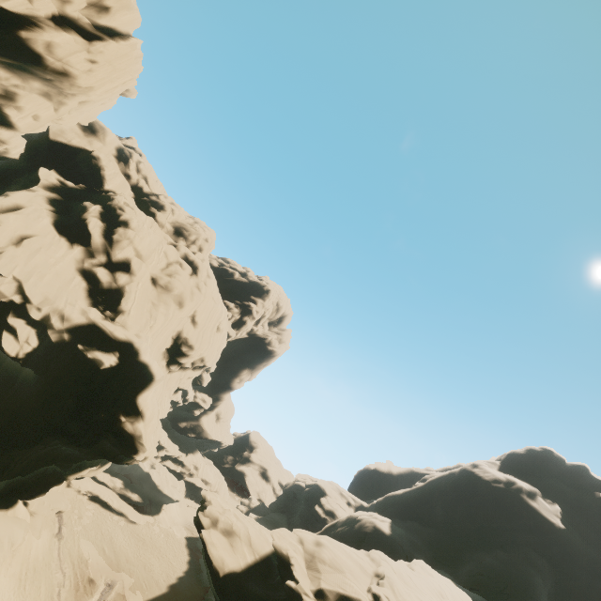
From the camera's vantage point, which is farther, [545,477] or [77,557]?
[545,477]

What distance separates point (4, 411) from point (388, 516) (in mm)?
52496

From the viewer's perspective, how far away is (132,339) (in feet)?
77.4

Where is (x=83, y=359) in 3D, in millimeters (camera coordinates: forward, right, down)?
(20875, -15102, 4077)

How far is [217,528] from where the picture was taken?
2381cm

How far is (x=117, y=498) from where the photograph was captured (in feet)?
151

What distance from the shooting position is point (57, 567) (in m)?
31.9

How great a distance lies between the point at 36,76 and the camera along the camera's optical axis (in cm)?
2411

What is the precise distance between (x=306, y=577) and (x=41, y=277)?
27803mm

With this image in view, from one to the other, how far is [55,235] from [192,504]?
201 ft

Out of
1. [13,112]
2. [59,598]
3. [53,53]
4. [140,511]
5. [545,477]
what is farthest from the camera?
[545,477]

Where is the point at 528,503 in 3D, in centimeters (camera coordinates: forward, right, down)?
(4366, 3308, 2954)

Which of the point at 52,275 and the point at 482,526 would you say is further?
the point at 482,526

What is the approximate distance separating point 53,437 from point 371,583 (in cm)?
2348

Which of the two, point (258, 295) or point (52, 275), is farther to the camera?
point (258, 295)

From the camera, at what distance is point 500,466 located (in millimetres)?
53812

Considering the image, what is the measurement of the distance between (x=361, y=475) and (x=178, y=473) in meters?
44.7

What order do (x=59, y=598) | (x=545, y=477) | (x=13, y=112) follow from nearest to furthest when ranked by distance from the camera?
(x=13, y=112) < (x=59, y=598) < (x=545, y=477)

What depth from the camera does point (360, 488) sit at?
7512 centimetres

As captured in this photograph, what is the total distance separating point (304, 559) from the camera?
21172 mm

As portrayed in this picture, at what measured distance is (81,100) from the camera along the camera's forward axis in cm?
2795

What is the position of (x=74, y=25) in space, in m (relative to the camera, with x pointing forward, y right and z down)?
(23.69, -17.80, -21.65)

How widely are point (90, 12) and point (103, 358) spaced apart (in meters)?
27.5
